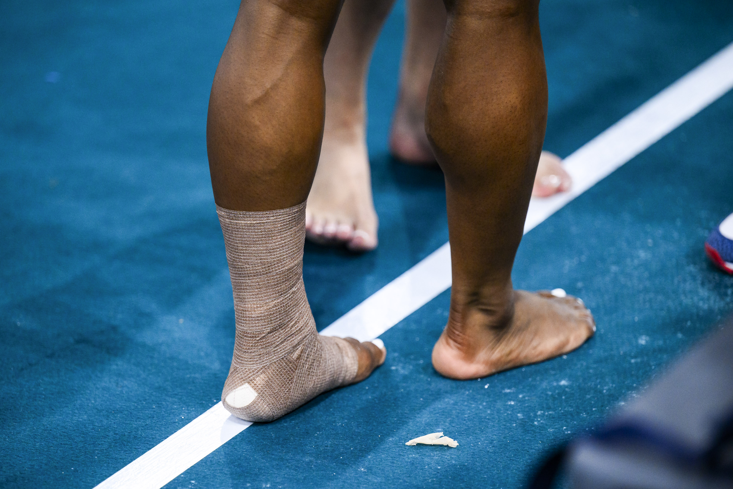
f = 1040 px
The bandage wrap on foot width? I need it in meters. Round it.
0.1
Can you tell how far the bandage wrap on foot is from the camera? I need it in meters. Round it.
1.2
